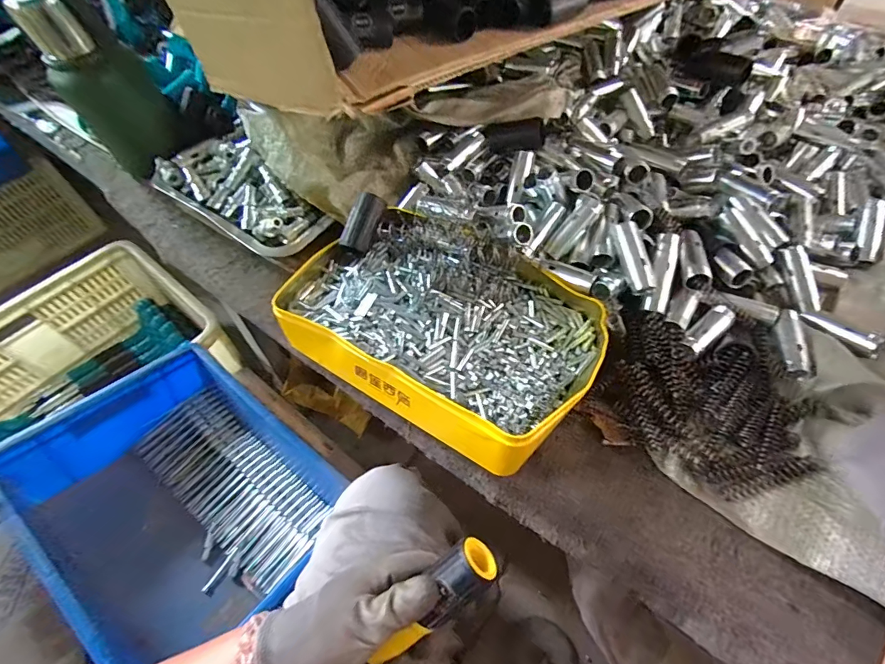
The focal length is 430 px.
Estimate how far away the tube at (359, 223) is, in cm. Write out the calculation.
Edges: (374, 194), (352, 252)
Real size: about 6.6 cm
Size in pixels = sqrt((374 - 352)^2 + (252 - 194)^2) = 62 px
Distance = focal length * real size / size in pixels = 430 * 6.6 / 62 = 45.8 cm
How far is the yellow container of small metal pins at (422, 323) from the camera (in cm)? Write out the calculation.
Edges: (317, 251), (573, 408)
Real size: about 29.5 cm
Size in pixels = sqrt((573 - 317)^2 + (408 - 251)^2) = 300 px
Distance = focal length * real size / size in pixels = 430 * 29.5 / 300 = 42.3 cm
